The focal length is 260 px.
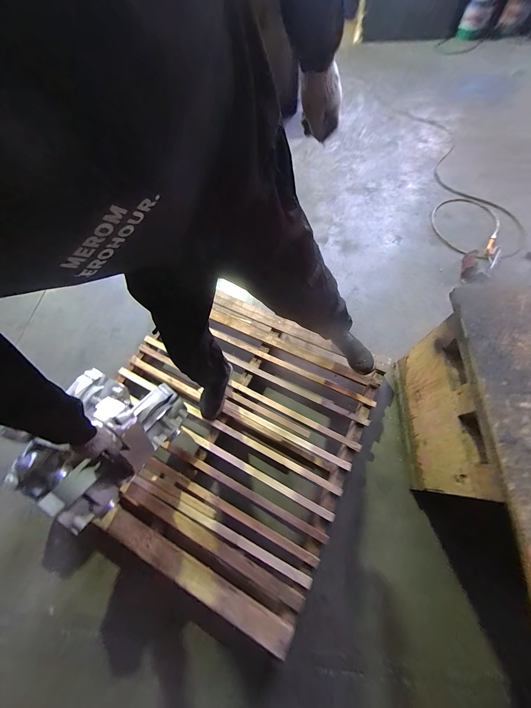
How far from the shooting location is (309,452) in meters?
1.218

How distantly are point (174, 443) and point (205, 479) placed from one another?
0.704ft

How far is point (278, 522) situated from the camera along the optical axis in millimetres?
1049

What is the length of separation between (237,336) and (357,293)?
790 millimetres

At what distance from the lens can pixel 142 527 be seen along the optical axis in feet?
3.467

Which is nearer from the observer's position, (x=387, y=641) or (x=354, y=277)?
(x=387, y=641)

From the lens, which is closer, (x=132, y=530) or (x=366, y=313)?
(x=132, y=530)

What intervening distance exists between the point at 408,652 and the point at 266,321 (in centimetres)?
142.4

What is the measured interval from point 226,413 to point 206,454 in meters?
0.209

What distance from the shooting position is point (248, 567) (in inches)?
37.56

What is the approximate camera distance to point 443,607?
3.332ft

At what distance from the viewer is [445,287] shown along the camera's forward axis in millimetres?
1581

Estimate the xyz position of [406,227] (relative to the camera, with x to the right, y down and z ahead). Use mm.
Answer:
(1020, -909, 1858)

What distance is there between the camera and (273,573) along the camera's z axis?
950 millimetres

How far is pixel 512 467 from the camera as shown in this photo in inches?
25.99

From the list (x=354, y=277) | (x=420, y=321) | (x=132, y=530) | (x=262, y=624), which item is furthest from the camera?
(x=354, y=277)

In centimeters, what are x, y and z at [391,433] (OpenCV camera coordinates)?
(59.6, 37.5, 121.5)

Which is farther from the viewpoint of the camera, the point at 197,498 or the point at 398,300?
the point at 398,300

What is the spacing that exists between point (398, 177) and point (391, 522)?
2.420 m

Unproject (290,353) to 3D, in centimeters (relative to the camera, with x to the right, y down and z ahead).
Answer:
(12.5, -0.2, 128.7)

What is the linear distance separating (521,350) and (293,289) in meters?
0.742

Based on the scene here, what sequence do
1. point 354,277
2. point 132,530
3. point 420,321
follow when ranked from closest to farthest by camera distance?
point 132,530 → point 420,321 → point 354,277

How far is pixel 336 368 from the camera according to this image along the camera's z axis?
4.114 feet
